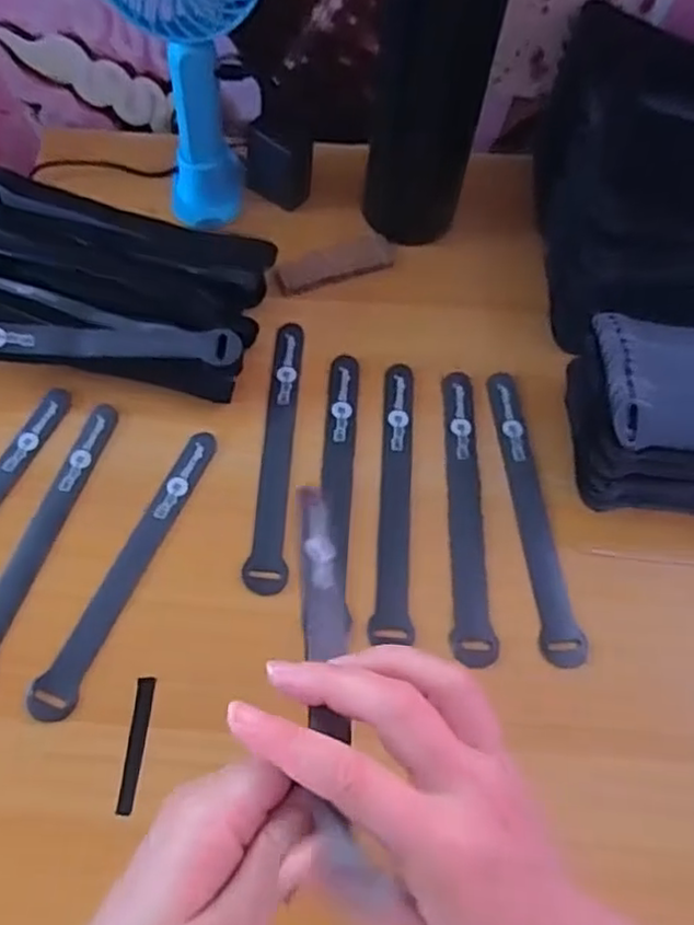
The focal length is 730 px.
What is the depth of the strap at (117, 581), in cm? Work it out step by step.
Edge pixels: (197, 433), (40, 721)
Physical size ≈ 19.4 cm
Apparent size = √((197 - 40)² + (721 - 433)²) = 328 px
Depth = focal length · physical size / apparent size = 730 · 19.4 / 328 = 43.2 cm
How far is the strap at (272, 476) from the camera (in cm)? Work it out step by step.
Edge pixels: (281, 326), (264, 597)
Physical size ≈ 17.2 cm
Apparent size = √((281 - 264)² + (597 - 326)²) = 272 px
Depth = focal length · physical size / apparent size = 730 · 17.2 / 272 = 46.2 cm
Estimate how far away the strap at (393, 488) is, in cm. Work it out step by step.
Edge pixels: (391, 365), (391, 645)
Physical size ≈ 17.2 cm
Apparent size = 645 - 365 = 280 px
Depth = focal length · physical size / apparent size = 730 · 17.2 / 280 = 44.8 cm
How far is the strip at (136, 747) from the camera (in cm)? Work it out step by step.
Edge pixels: (148, 676), (124, 817)
Physical size ≈ 7.6 cm
Apparent size = √((148 - 124)² + (817 - 676)²) = 143 px
Depth = focal length · physical size / apparent size = 730 · 7.6 / 143 = 38.8 cm
